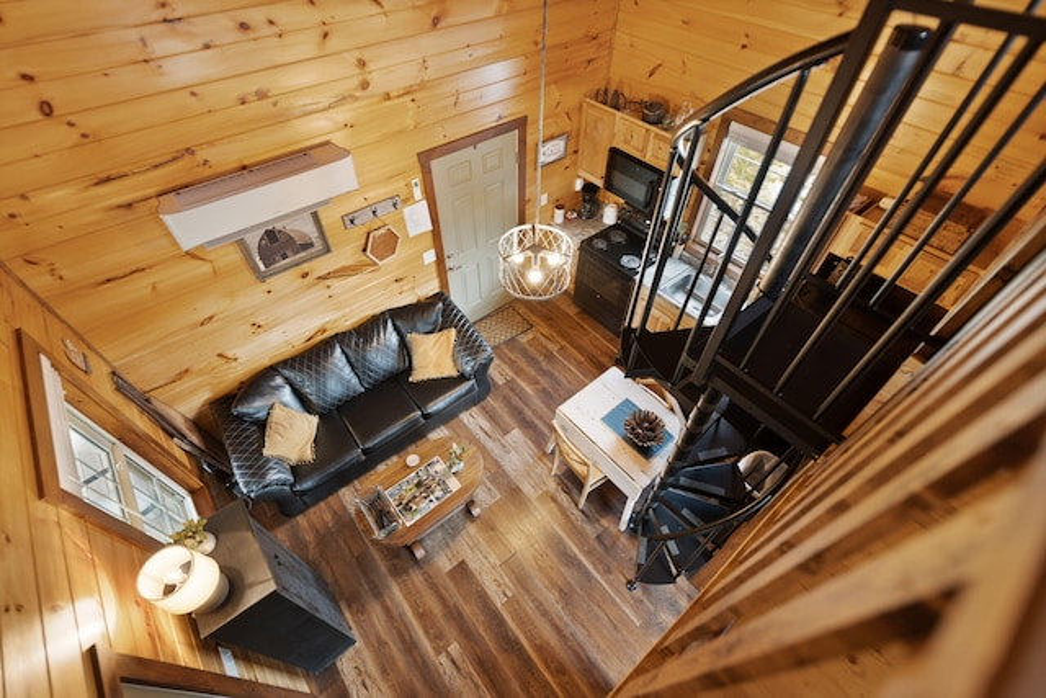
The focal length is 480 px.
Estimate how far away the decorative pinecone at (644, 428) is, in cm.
344.1
